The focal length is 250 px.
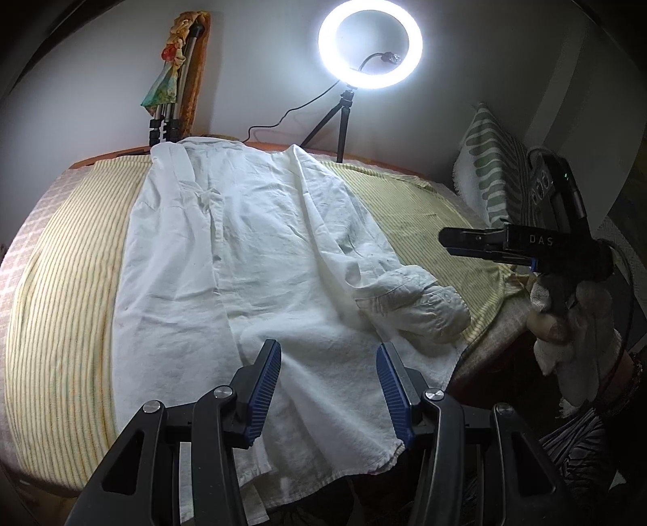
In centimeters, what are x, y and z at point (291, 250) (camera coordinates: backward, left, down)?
(-28.5, 4.1, -3.3)

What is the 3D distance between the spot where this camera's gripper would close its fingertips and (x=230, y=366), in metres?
0.076

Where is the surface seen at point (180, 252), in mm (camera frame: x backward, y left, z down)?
(-210, 142, -26)

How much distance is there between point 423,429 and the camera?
0.199 feet

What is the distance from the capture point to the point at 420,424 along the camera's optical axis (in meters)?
0.063

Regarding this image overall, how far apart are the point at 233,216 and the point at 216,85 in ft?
1.303

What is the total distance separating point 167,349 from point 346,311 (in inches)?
6.48

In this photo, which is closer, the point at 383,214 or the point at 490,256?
the point at 490,256

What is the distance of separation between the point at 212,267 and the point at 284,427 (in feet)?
0.471

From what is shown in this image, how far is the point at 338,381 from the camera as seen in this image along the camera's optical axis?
0.188 meters

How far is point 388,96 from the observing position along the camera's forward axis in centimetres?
57.1

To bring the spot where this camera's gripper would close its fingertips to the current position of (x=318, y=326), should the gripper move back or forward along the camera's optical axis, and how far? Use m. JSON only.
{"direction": "forward", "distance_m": 0.081}

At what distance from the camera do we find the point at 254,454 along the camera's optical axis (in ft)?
0.430

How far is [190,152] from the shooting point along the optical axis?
1.223 ft

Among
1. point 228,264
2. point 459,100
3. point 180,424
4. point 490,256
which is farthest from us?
point 459,100

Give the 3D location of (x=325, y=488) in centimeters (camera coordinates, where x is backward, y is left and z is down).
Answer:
(-13.8, 0.1, 15.8)

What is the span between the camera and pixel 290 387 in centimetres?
16.3

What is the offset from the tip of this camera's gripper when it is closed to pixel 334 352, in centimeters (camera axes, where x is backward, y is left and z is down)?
(-6.9, -0.6, 2.6)

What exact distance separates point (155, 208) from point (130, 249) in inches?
3.42

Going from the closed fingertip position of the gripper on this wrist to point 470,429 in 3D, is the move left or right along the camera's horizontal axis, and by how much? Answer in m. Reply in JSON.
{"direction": "right", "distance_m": 0.043}

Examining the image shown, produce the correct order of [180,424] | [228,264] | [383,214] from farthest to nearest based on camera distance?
[383,214]
[228,264]
[180,424]

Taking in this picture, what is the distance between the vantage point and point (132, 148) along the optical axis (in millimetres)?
388

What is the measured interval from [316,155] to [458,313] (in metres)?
0.500

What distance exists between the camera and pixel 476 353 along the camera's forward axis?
26.8 centimetres

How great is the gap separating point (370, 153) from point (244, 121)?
408 millimetres

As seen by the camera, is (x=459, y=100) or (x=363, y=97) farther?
(x=459, y=100)

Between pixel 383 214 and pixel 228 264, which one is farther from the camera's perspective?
pixel 383 214
